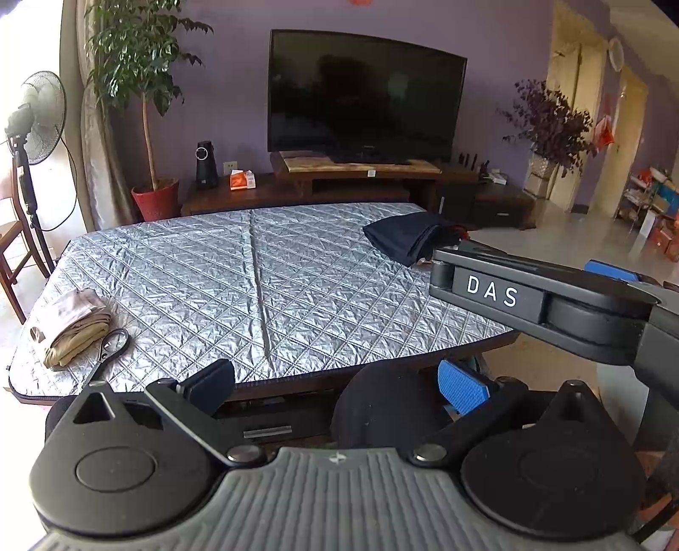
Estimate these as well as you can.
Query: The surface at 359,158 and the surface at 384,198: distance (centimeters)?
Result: about 24.6 cm
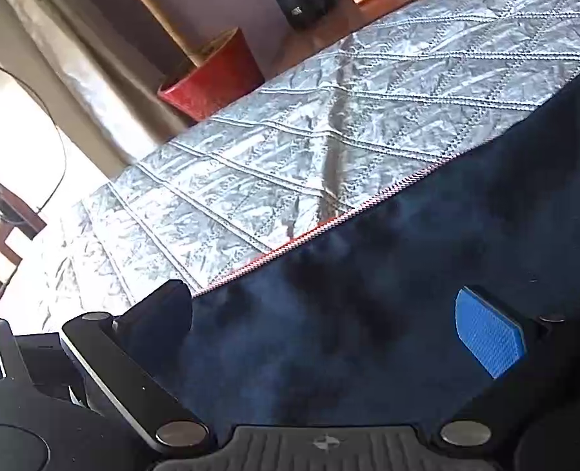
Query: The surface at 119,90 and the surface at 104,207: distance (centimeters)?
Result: about 57.7 cm
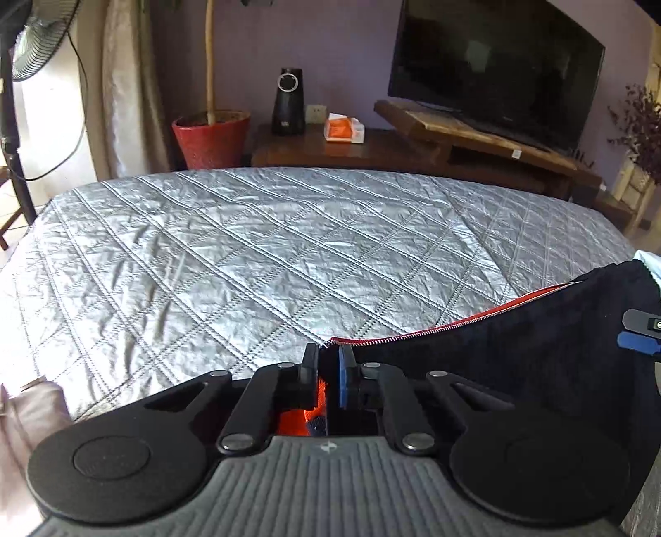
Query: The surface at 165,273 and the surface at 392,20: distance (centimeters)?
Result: about 121.4 cm
